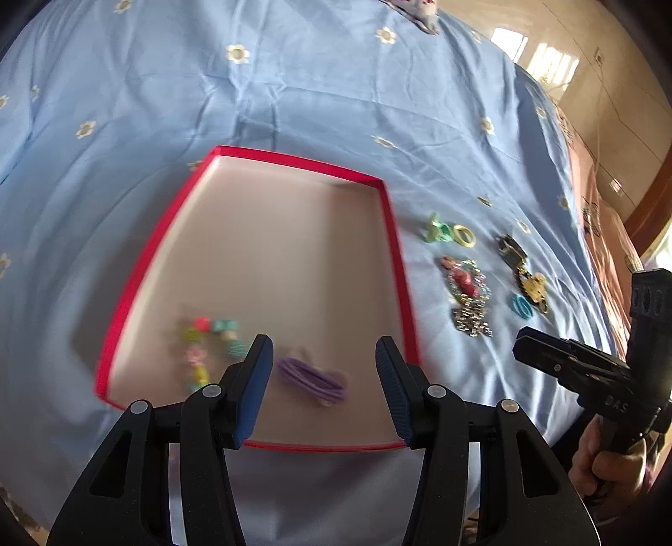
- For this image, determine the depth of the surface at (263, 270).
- Around 21.7cm.
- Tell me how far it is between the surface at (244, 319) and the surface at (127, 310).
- Around 9.1cm.
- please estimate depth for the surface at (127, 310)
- Around 14.2cm.
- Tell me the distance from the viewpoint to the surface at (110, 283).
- Around 15.9cm.
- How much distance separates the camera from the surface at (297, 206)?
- Around 27.3cm.
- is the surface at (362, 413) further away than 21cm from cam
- Nope.
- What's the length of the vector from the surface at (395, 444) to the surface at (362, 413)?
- Around 3.5cm.
